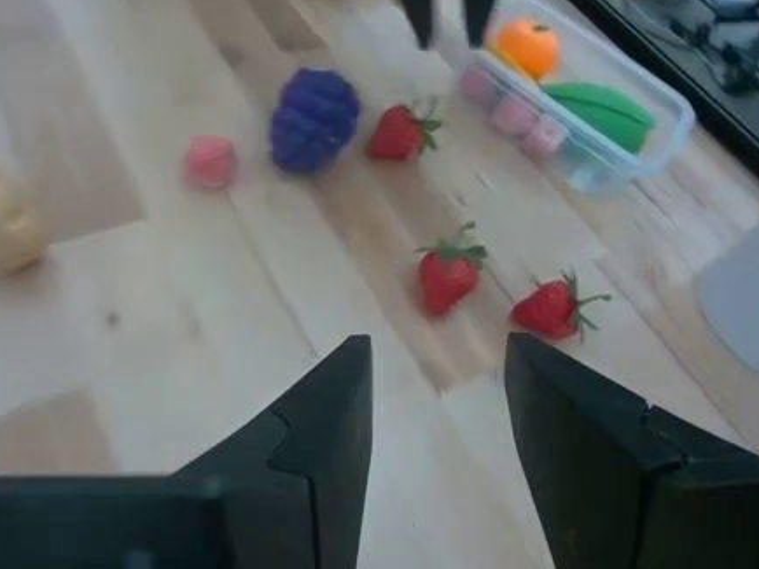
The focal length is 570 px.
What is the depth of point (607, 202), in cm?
41.6
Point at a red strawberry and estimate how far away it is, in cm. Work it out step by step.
Pixel: (403, 139)
Opposite edges: (373, 135), (437, 129)
Span in pixels = sqrt((437 - 373)**2 + (135 - 129)**2) = 64 px
True span ~ 4.2 cm
Distance from the camera = focal length * true span / span in pixels = 570 * 4.2 / 64 = 37.4 cm
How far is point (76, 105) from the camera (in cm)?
31.8
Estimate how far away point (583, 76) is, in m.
0.467
